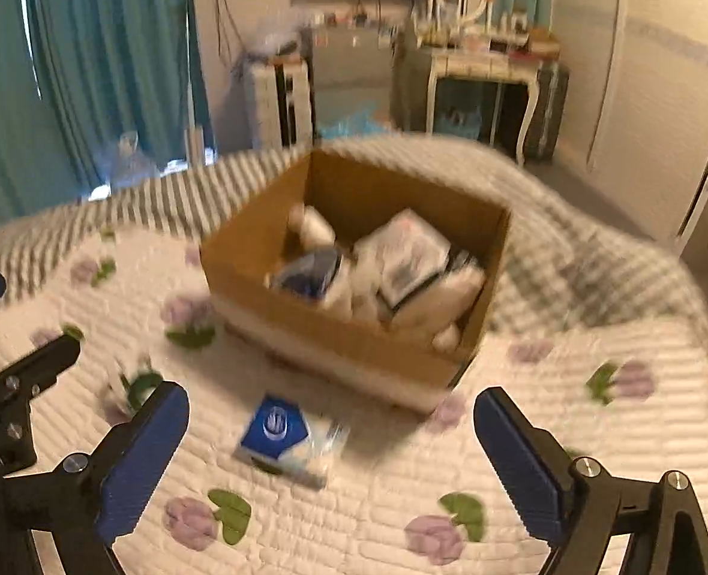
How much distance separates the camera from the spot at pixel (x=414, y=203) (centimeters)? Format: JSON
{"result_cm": 36.7}
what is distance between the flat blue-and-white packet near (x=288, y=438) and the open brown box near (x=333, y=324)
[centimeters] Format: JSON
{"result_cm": 9.6}
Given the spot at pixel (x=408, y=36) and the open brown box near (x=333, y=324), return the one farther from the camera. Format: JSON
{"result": "spot at pixel (x=408, y=36)"}
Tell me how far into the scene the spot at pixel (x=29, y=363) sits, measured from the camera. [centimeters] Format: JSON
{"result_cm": 11.5}
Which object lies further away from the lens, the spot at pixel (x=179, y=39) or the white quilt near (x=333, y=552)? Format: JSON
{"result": "spot at pixel (x=179, y=39)"}
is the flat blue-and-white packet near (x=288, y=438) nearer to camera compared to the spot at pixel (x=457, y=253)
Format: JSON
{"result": true}
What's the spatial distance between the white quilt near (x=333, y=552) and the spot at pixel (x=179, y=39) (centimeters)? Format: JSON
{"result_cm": 218.7}
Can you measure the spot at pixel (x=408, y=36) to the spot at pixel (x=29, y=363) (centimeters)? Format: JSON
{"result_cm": 216.2}
